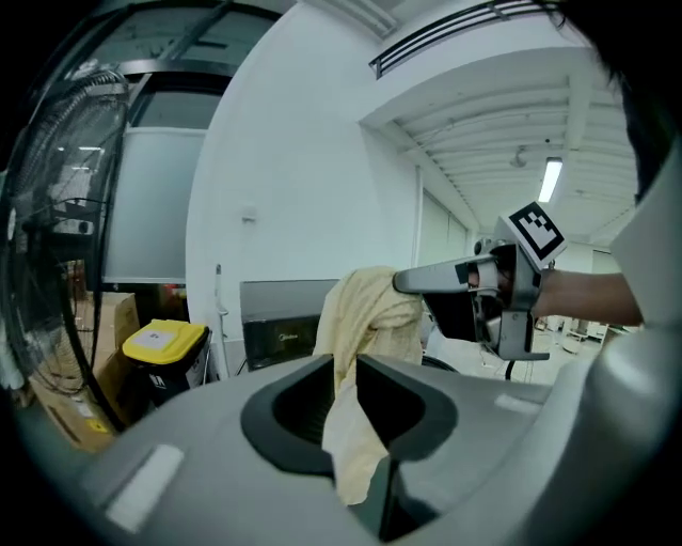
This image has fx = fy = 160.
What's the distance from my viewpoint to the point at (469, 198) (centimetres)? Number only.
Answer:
273.3
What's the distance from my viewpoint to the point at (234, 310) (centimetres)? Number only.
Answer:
90.8
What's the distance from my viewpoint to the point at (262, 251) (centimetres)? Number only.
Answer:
97.9
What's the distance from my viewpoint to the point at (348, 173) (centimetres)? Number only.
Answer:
126.9
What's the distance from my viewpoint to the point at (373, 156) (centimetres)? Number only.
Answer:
140.0
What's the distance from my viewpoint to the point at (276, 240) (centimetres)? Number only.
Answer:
102.6
